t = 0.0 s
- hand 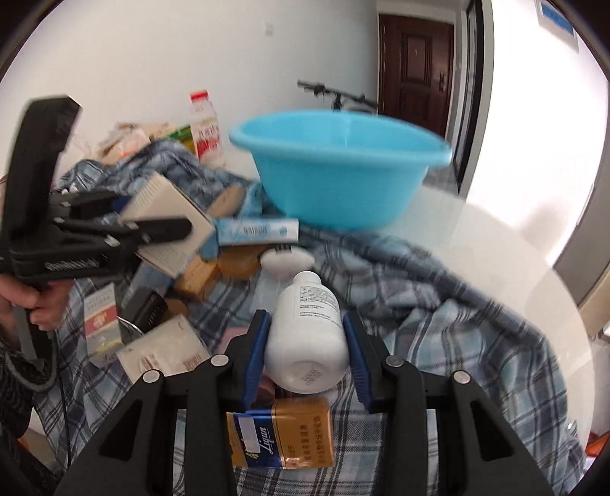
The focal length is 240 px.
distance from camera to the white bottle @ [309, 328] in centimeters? 9.4
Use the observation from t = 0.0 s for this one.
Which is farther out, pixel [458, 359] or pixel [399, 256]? pixel [399, 256]
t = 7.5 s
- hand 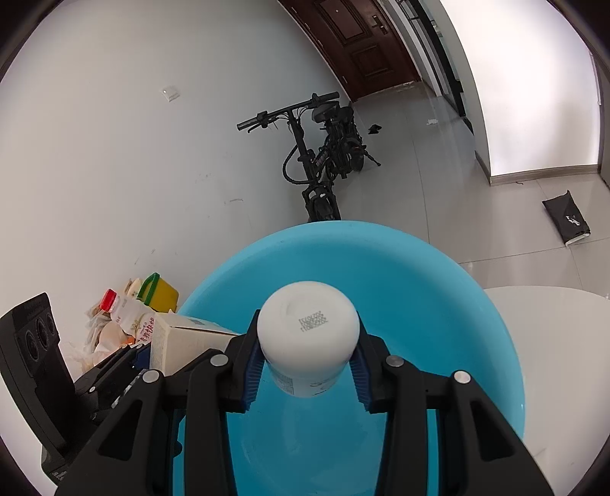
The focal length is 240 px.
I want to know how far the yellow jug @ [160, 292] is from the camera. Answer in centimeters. 49.5
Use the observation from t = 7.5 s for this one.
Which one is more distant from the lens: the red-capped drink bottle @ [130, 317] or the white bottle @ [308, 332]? red-capped drink bottle
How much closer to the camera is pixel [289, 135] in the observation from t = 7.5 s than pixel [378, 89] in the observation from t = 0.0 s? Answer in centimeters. 145.2
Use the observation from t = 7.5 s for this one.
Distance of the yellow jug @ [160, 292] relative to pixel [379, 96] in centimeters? 368.3
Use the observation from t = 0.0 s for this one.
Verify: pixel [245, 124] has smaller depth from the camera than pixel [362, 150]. No.
